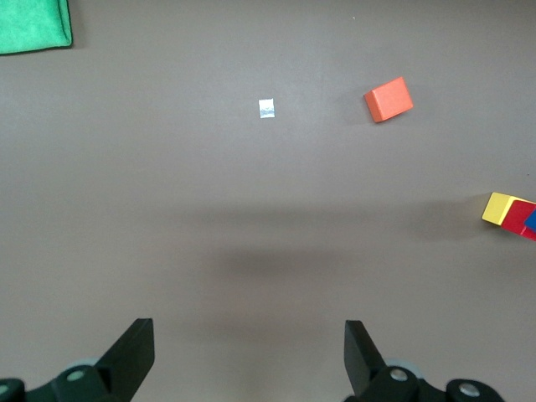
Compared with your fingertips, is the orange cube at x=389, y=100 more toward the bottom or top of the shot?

Top.

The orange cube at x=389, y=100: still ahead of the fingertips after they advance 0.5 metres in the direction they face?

No.

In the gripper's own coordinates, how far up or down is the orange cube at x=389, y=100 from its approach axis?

0.190 metres up.

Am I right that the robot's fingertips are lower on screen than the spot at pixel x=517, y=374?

No.

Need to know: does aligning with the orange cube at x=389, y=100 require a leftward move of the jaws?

No.

